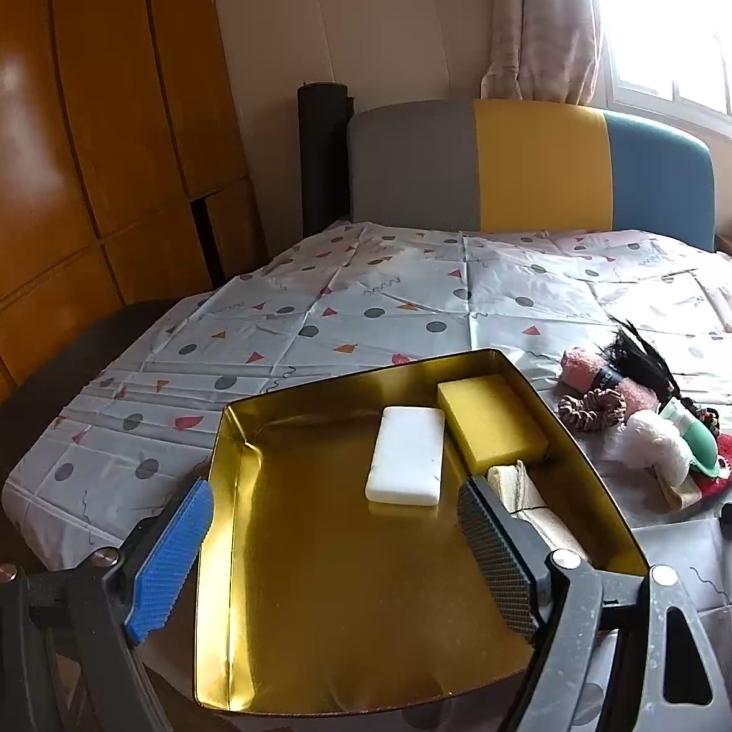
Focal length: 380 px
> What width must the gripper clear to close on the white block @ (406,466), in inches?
approx. 2.2in
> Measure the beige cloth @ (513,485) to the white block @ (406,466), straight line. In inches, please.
approx. 3.4in
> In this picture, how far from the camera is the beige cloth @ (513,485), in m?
approx. 0.252m
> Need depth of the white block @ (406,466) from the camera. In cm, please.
approx. 29.4cm
